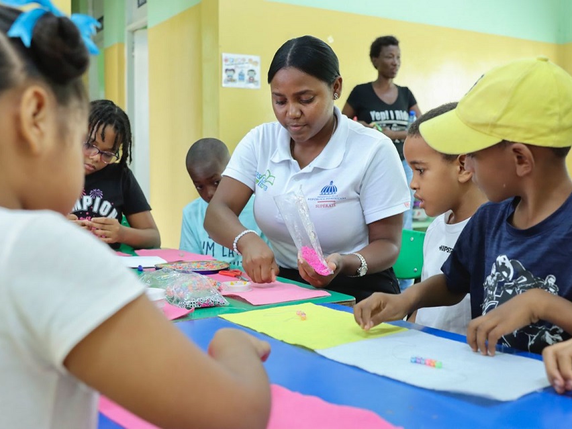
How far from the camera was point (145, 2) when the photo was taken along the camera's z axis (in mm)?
5624

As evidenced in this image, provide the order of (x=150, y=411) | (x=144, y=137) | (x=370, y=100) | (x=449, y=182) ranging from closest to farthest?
(x=150, y=411)
(x=449, y=182)
(x=370, y=100)
(x=144, y=137)

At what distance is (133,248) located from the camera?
2297 millimetres

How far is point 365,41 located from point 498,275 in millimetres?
3935

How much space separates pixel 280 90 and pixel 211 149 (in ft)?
2.68

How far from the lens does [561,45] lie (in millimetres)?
6181

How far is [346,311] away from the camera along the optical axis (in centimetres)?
128

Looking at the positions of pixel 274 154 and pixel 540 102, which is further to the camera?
pixel 274 154

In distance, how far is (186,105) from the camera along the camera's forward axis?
15.9ft

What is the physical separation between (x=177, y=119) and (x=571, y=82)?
4241 mm

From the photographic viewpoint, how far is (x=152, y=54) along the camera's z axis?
5.39m

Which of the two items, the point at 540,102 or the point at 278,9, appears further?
the point at 278,9

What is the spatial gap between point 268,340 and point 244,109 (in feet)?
11.0

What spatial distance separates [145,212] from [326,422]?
1.88m

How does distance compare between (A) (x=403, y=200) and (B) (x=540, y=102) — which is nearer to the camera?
(B) (x=540, y=102)

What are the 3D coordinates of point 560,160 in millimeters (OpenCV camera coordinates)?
(506, -99, 1081)

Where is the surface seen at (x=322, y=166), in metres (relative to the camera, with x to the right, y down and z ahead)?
(0.11, -0.14, 1.79)

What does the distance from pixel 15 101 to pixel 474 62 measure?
5.55 meters

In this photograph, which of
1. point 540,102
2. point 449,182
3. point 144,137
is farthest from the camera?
point 144,137

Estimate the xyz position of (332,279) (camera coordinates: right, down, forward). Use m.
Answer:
(0.13, 0.17, 1.58)

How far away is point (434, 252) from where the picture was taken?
65.5 inches

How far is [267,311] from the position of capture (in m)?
1.26

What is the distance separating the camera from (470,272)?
1.27 metres
